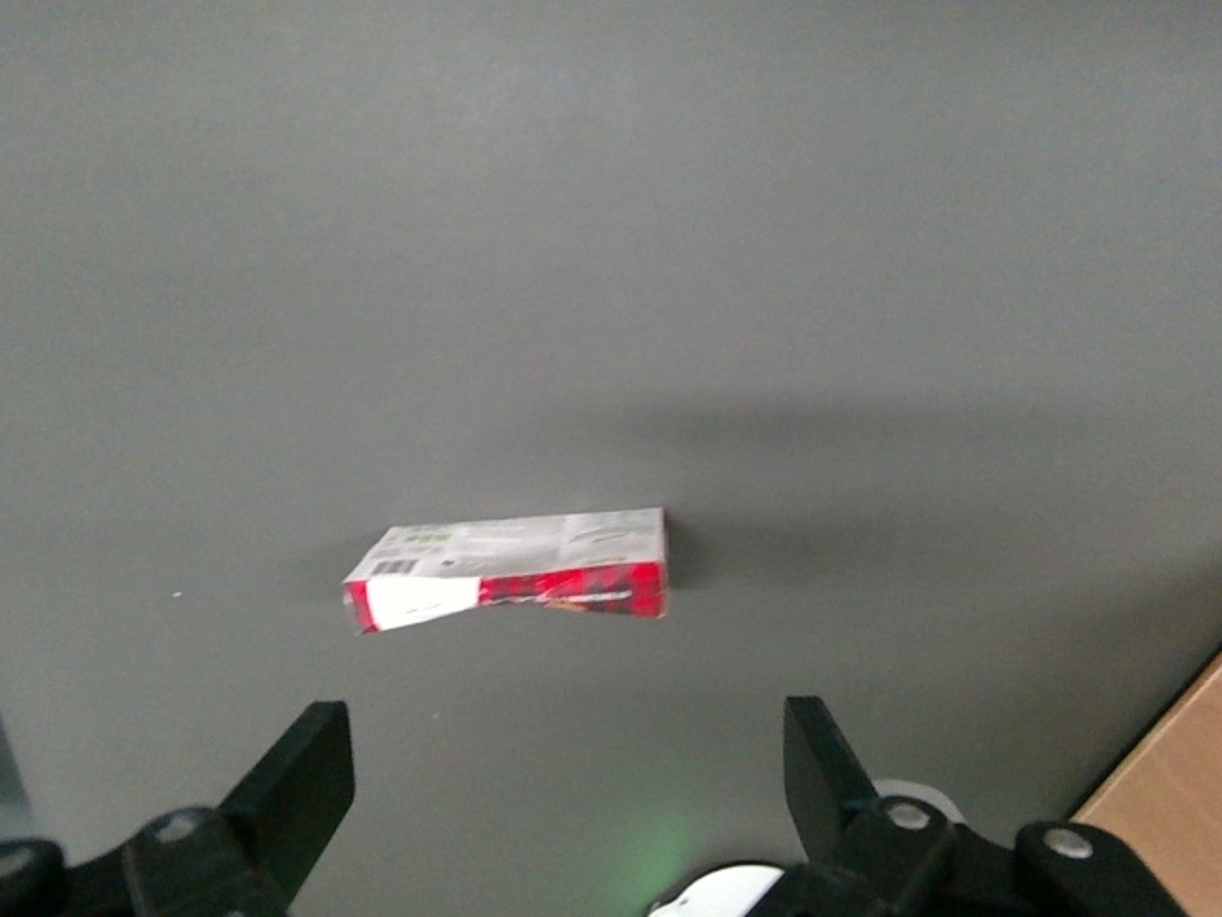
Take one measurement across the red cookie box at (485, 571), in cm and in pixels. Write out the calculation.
Actual size ≈ 21.3 cm
Opposite edges: (347, 578), (667, 562)
Size in the image = √((667 − 347)² + (578 − 562)²) = 320 px
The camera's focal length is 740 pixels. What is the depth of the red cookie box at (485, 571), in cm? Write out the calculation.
Distance = focal length × actual size ÷ size in the image = 740 × 21.3 ÷ 320 = 49.3 cm
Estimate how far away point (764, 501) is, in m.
0.563
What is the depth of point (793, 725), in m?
0.138
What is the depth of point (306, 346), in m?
0.537
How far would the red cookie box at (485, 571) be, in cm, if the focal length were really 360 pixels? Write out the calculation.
Distance = focal length × actual size ÷ size in the image = 360 × 21.3 ÷ 320 = 24.0 cm
